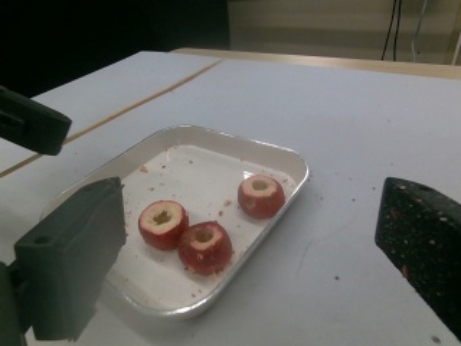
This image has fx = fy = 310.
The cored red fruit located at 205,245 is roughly 27 millimeters across.
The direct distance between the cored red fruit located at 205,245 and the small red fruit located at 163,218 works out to 43 millimeters.
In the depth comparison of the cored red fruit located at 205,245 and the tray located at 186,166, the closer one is the cored red fruit.
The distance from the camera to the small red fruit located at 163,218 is 197 millimeters.
